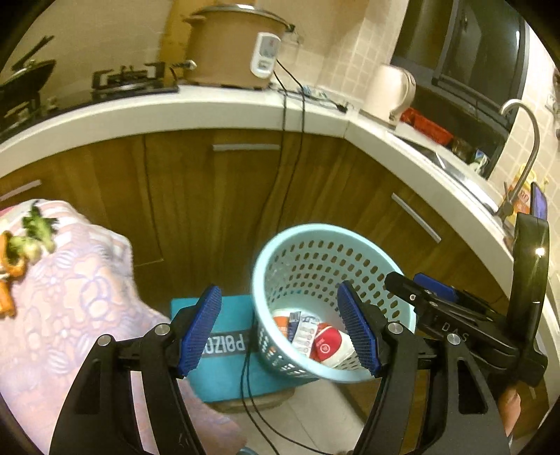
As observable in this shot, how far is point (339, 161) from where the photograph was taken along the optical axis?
21.22 inches

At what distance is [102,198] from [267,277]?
35.6cm

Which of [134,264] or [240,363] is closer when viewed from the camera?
[240,363]

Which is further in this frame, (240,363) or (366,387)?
(366,387)

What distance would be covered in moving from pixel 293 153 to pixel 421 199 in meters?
0.30

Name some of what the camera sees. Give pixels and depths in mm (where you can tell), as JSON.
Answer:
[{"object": "light blue perforated basket", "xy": [315, 242], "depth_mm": 396}, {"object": "rice cooker", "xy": [235, 46]}, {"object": "orange cup", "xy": [280, 320]}, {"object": "milk carton", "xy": [303, 333], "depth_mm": 401}, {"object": "teal box", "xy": [224, 354], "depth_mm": 409}, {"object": "counter", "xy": [210, 109], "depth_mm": 304}]

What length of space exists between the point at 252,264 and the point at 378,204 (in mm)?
447

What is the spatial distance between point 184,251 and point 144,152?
0.29m

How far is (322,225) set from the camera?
38.9 cm

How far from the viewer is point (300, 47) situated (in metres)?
0.73

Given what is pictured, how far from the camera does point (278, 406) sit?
623 mm

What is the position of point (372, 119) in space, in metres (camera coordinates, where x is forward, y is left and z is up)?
(0.650, -0.336, 0.407)

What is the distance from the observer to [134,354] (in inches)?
2.39

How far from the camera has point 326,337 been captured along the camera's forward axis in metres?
0.40

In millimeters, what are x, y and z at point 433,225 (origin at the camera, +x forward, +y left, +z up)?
(344, -300, 14)

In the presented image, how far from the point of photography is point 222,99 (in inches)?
12.13

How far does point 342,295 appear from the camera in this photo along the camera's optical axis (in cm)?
11.0

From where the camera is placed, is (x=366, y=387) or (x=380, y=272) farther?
(x=366, y=387)
